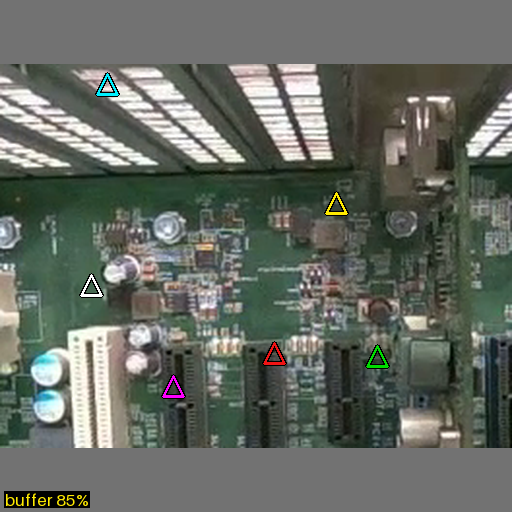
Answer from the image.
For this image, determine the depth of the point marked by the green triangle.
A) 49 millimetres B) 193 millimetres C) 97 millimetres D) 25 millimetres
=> B
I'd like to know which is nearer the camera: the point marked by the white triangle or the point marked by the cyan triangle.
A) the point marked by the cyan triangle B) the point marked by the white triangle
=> A
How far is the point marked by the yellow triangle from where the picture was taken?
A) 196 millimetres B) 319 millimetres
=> A
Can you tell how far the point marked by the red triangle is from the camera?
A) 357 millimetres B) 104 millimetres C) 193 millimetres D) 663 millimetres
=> C
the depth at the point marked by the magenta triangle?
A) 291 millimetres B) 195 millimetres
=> B
